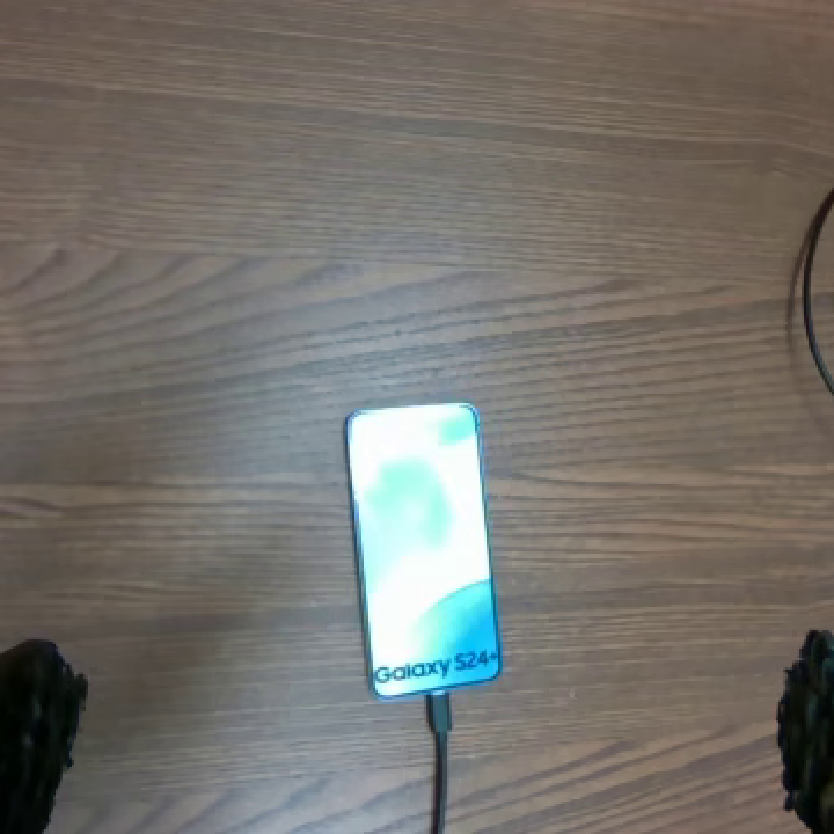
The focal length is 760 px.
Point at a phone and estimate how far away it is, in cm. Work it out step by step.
Pixel: (415, 448)
Edge pixels: (410, 408), (437, 689)
Apparent size = √((437 − 410)² + (689 − 408)²) = 282 px
Real size ≈ 15.7 cm
Depth = focal length × real size ÷ apparent size = 760 × 15.7 ÷ 282 = 42.3 cm
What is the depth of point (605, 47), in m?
0.489
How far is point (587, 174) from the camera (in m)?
0.476
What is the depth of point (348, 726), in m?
0.410
